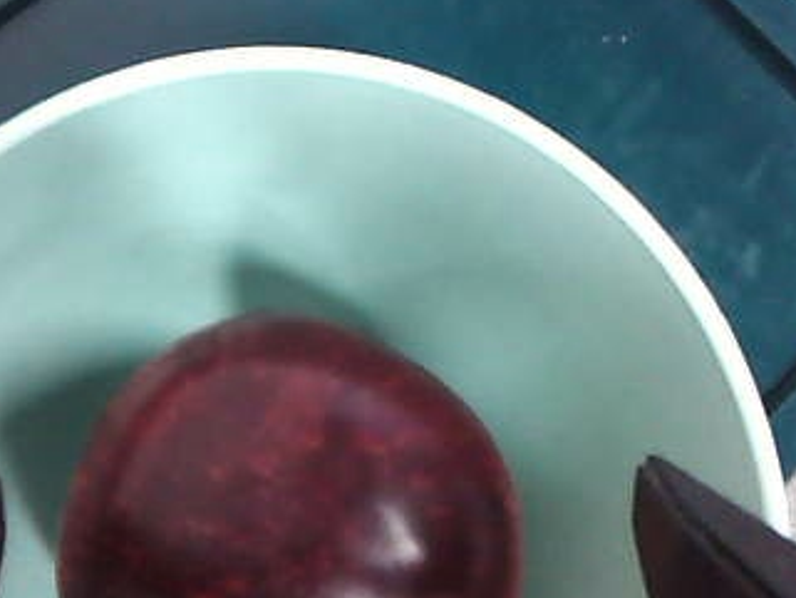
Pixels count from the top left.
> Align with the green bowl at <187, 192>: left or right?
Left, that's it.
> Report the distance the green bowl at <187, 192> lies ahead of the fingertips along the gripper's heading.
5.4 cm or so.
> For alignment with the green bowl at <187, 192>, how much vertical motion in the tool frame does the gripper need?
Roughly 1.7 cm up.
